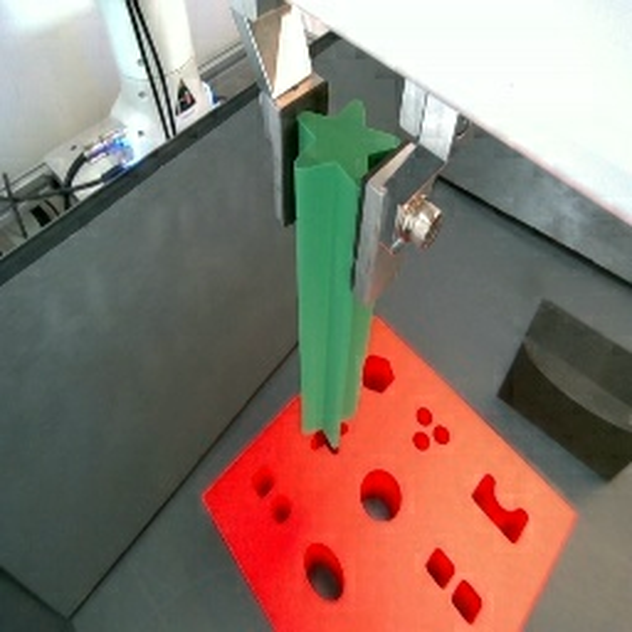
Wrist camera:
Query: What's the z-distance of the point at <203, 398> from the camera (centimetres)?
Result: 41.1 centimetres
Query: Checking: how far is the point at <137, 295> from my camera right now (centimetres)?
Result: 37.7 centimetres
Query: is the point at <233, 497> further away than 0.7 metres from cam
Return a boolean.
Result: false
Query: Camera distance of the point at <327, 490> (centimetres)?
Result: 34.3 centimetres
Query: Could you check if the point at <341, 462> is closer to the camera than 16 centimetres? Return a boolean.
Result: false
